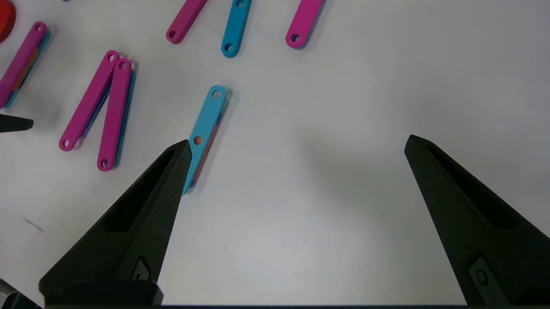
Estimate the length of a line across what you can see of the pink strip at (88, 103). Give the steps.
True span: about 12.8 cm
Edges: (64, 150), (116, 51)
Apparent span = sqrt((116 - 64)^2 + (150 - 51)^2) = 112 px
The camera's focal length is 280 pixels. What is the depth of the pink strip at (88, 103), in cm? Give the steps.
Depth = focal length * true span / apparent span = 280 * 12.8 / 112 = 32.0 cm
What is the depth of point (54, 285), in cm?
6.1
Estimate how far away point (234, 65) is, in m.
0.296
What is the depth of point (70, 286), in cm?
6.0
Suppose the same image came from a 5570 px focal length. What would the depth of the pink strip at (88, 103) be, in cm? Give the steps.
Depth = focal length * true span / apparent span = 5570 * 12.8 / 112 = 636.6 cm
